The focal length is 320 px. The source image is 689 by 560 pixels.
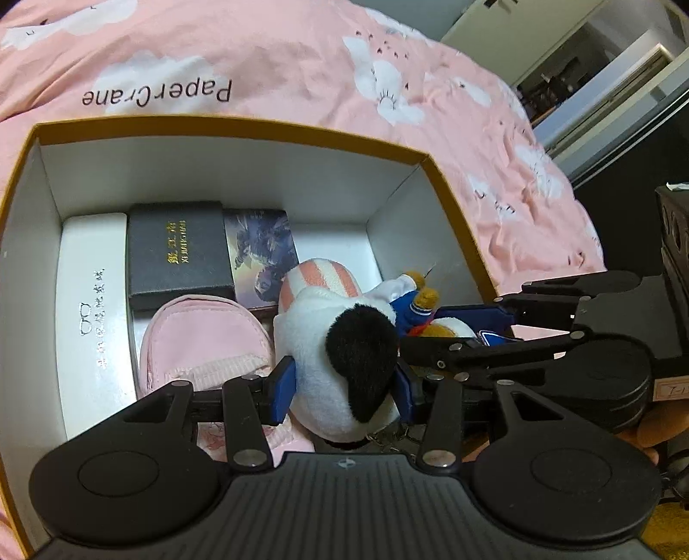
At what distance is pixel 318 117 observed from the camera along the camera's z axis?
11.98 inches

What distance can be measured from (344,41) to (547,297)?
0.412 metres

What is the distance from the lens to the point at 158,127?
0.145 m

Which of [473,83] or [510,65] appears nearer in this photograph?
[473,83]

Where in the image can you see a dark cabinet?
[673,233]

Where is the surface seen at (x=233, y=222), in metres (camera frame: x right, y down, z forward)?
(-0.089, -0.052, 0.240)

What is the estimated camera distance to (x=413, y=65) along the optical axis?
513 mm

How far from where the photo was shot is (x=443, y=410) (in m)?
0.082

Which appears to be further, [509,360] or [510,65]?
[510,65]

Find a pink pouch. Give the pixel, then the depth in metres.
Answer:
[203,340], 0.168 metres

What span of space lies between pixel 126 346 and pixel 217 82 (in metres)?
0.273

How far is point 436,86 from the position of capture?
59.8 centimetres

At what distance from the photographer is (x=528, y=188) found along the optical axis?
579 millimetres

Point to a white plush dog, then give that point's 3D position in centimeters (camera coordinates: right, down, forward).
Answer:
(340, 358), at (-0.2, 2.8, 13.0)

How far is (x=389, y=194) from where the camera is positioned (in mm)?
298

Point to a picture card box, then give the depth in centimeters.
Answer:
(263, 254), 24.3 centimeters

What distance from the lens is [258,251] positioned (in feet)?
0.792

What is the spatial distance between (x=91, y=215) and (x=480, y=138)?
694 millimetres

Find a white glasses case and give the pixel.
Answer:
(93, 310)

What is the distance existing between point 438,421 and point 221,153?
0.639 feet

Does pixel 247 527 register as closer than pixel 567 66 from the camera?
Yes

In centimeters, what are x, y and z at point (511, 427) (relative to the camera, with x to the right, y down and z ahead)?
(4.1, 3.4, 6.6)
